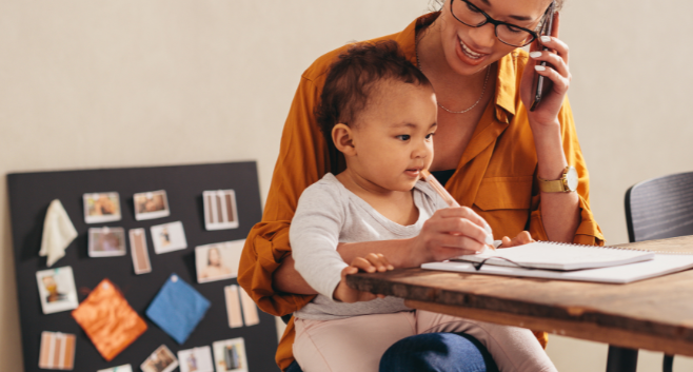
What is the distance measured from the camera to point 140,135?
2531 mm

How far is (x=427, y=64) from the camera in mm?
1674

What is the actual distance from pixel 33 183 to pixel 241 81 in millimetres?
642

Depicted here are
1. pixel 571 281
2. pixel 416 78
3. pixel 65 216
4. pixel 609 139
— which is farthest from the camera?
pixel 609 139

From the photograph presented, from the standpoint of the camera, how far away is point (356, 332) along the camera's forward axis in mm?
1382

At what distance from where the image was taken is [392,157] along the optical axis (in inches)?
54.2

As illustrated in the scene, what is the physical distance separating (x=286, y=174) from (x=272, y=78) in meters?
1.18

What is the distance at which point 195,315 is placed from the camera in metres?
2.52

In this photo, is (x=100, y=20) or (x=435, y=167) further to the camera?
(x=100, y=20)

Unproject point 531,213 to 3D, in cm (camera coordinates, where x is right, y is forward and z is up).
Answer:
(36, 166, -5)

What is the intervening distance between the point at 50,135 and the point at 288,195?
1147 millimetres

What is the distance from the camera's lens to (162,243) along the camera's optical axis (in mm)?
2514

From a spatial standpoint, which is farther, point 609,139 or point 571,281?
point 609,139

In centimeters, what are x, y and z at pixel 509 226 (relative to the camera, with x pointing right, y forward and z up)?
(31, 162, -8)

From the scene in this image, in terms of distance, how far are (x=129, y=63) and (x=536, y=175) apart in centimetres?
132

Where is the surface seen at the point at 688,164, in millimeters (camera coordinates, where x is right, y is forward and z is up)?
(1347, 3326, 82)

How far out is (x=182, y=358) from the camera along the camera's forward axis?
2490mm

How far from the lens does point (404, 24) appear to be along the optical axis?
2.85 meters

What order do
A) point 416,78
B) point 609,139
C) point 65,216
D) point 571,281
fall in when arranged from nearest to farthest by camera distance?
point 571,281 → point 416,78 → point 65,216 → point 609,139

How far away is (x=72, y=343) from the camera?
7.82ft

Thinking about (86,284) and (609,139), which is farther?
(609,139)

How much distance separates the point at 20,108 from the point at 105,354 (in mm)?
688

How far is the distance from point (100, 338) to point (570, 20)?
1.87 metres
